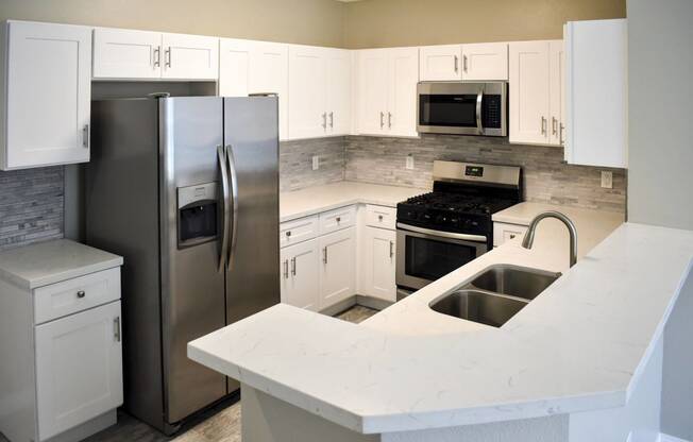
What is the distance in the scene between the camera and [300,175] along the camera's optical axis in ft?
16.4

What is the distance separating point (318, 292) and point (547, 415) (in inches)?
128

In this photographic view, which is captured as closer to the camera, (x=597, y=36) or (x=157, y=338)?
(x=597, y=36)

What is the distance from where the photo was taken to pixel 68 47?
2.98 meters

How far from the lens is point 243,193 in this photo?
11.0 feet

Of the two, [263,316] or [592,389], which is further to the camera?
[263,316]

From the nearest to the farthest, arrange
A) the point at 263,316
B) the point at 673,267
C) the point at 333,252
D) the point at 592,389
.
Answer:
the point at 592,389
the point at 263,316
the point at 673,267
the point at 333,252

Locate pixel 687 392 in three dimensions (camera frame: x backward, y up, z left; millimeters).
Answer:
(-2766, -770, -1528)

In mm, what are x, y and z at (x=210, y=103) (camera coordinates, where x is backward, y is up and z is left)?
(-3141, 598, 690)

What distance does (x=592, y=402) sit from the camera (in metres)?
1.18

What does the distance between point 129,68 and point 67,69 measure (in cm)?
34

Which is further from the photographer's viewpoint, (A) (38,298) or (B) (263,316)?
(A) (38,298)

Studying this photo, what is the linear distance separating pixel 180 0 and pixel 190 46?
1.80 feet

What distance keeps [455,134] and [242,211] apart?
1.77 m

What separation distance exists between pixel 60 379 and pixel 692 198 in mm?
2877

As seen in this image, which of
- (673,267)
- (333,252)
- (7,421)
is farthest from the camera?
(333,252)

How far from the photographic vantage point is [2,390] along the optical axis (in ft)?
10.00

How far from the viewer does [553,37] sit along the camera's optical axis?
424cm

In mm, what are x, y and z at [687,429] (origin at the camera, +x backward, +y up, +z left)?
(-2801, -948, -1547)

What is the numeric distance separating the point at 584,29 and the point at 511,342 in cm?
171

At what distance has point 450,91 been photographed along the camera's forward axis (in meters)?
4.34

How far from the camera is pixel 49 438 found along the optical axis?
2.86 meters

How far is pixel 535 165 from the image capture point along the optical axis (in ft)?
14.6
